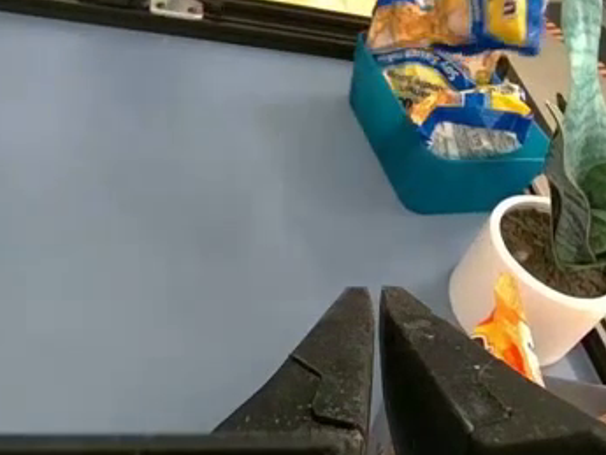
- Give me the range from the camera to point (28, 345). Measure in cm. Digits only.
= 32.6
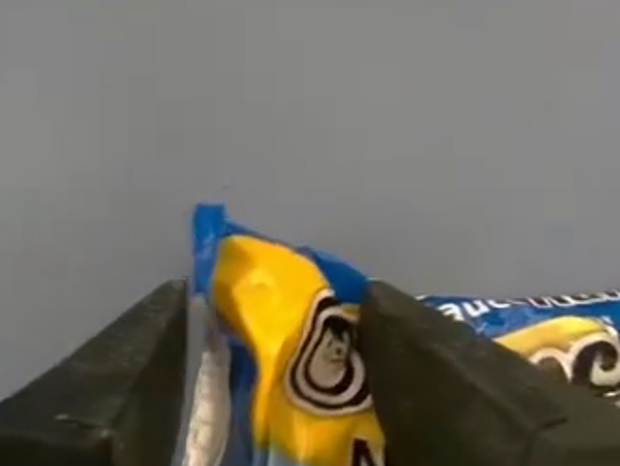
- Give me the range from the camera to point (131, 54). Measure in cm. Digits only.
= 12.6
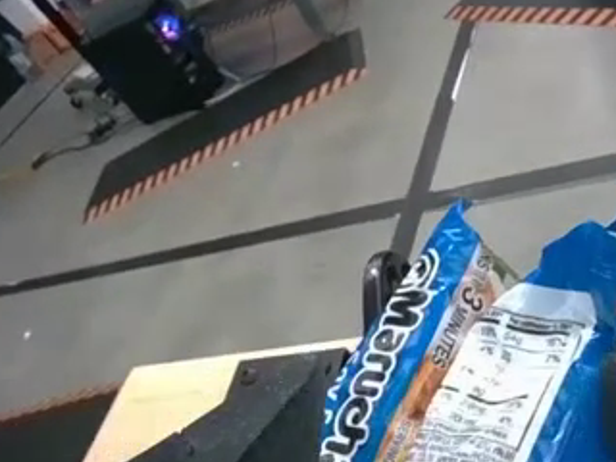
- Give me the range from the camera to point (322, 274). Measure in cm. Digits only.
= 175.4
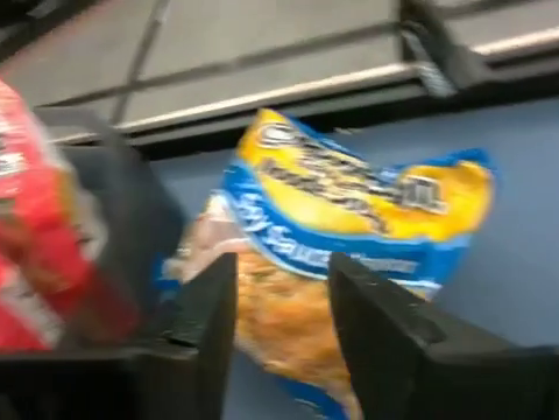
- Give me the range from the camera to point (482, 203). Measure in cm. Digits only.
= 13.6
